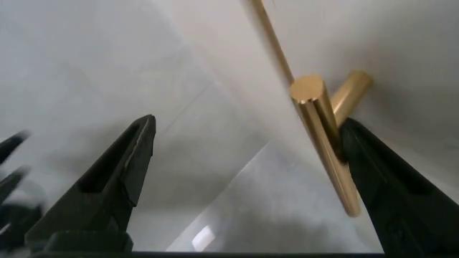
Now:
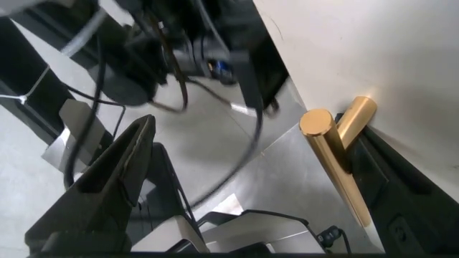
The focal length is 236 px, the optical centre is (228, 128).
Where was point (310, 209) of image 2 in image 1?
[281, 241]
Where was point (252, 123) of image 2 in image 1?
[213, 159]
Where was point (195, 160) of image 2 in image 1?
[159, 206]
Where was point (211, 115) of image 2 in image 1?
[169, 157]
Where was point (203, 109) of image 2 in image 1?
[159, 153]
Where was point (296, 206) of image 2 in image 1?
[268, 240]
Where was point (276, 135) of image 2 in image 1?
[239, 167]
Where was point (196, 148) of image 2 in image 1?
[158, 193]
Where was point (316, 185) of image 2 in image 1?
[285, 214]
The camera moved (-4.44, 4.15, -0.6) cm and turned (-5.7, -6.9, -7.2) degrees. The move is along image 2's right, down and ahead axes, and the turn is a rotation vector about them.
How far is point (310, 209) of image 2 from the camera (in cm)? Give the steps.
Match in image 1: (281, 241)
Lens distortion: small
Without the rotation = (281, 241) rotated by (5.7, 6.9, 7.2) degrees = (296, 224)
Parallax in y = 224 - 209 = 15 px
Pixels from centre = 224 - 128 = 96 px
Depth = (focal length × move down - pixels from centre × move ahead) / parallax = (236 × 4.15 - 96 × (-0.6)) / 15 = (979.4 - (-57.6)) / 15 = 1037 / 15 = 69.1 cm
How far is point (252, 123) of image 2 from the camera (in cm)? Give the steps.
Match in image 1: (213, 159)
Lens distortion: small
Without the rotation = (213, 159) rotated by (5.7, 6.9, 7.2) degrees = (239, 135)
Parallax in x = 239 - 252 = -13 px
Pixels from centre = 239 - 228 = 11 px
Depth = (focal length × move right - pixels from centre × move ahead) / parallax = (236 × (-4.44) - 11 × (-0.6)) / (-13) = (-1047.84 - (-6.6)) / (-13) = -1041.24 / (-13) = 80.1 cm
